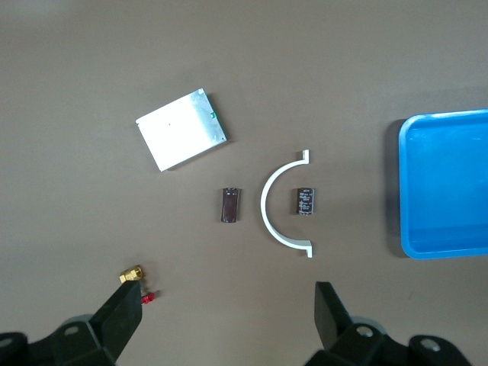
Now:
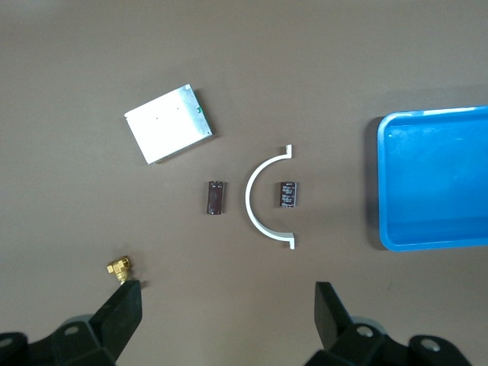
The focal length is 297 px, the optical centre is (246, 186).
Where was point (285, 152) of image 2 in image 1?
[302, 158]
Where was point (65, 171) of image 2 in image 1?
[75, 179]
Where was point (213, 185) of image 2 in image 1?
[228, 192]
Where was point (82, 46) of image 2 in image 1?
[92, 50]
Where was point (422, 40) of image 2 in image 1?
[445, 38]
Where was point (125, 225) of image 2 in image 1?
[137, 233]
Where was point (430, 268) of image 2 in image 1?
[453, 276]
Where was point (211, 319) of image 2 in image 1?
[226, 330]
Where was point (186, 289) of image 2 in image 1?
[200, 299]
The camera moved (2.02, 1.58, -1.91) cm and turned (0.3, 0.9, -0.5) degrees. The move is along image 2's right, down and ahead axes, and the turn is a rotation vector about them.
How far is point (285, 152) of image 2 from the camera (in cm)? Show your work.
Match in image 1: (302, 158)
Lens distortion: small
Corrected for the turn = (302, 158) rotated by (-0.3, -0.9, 0.5) degrees = (297, 160)
Parallax in x = 297 - 285 = 12 px
Pixels from centre = 297 - 246 = 51 px
Depth = (focal length * move right - pixels from centre * move ahead) / parallax = (297 * 2.02 - 51 * (-1.91)) / 12 = (599.94 - (-97.41)) / 12 = 697.35 / 12 = 58.1 cm
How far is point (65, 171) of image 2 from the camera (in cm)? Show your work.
Match in image 1: (75, 179)
Lens distortion: small
Corrected for the turn = (75, 179) rotated by (-0.3, -0.9, 0.5) degrees = (69, 179)
Parallax in y = 179 - 171 = 8 px, too small to triangulate
Estimated depth ≈ 57.4 cm
